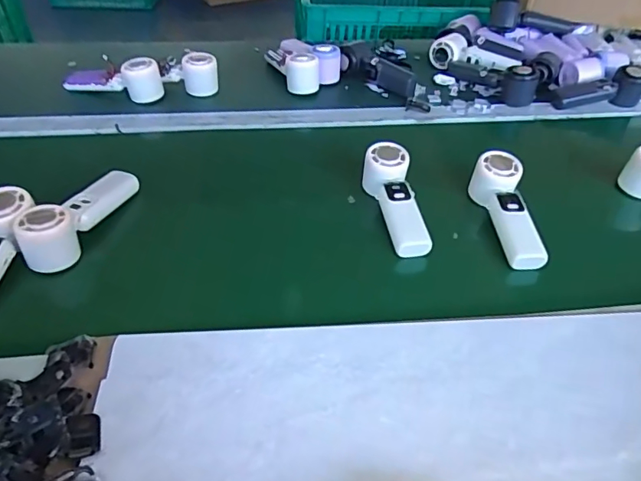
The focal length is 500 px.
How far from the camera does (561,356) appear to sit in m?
0.474

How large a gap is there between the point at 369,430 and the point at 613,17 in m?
1.030

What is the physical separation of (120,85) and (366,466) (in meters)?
0.689

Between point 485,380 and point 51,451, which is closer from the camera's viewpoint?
point 51,451

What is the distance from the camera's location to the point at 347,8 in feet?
3.398

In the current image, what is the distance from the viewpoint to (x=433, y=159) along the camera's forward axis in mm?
953

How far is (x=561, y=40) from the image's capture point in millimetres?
974

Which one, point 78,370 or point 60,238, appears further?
point 60,238

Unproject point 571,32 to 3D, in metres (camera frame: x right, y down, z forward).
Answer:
(0.504, -0.417, 0.996)

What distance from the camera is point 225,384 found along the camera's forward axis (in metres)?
0.435

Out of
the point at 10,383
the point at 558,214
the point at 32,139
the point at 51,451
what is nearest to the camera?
the point at 51,451

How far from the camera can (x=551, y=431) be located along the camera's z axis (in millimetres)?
419

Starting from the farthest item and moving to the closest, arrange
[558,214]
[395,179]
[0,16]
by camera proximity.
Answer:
[0,16]
[558,214]
[395,179]

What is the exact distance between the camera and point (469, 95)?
0.870 metres

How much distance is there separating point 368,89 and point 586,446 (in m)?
0.659

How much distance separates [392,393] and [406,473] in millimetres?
66

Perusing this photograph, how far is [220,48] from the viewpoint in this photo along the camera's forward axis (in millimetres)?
942

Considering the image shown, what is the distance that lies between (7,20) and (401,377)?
154.2 cm

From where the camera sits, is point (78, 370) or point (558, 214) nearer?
point (78, 370)

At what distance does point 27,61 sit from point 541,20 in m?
1.082

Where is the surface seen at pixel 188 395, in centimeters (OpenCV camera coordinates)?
(-11.4, 13.4, 42.8)

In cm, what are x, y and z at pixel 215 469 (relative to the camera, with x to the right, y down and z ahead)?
(-8.2, 17.8, 38.7)

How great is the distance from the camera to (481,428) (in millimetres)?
419
